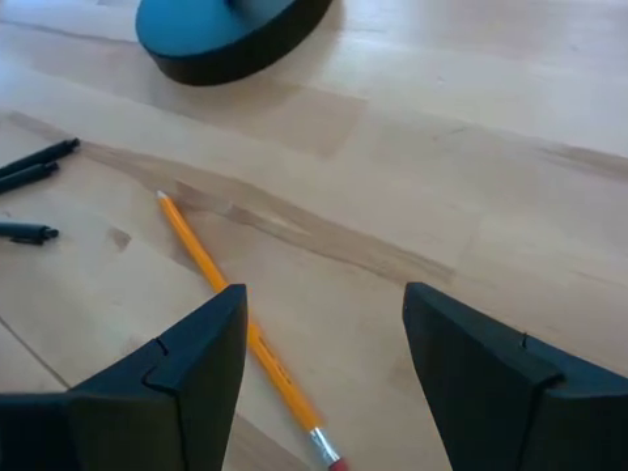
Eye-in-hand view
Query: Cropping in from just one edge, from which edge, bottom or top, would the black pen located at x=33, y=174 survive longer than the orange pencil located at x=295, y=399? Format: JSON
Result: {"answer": "bottom"}
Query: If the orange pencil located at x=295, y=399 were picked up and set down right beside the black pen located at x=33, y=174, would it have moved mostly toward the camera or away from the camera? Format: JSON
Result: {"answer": "away from the camera"}
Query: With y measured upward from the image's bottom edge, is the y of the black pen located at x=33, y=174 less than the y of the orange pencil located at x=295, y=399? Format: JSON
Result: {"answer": "no"}
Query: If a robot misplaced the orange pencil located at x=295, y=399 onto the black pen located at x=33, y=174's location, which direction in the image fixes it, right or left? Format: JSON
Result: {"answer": "right"}
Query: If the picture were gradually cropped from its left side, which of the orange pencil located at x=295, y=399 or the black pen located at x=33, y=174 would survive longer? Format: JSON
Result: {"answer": "the orange pencil"}
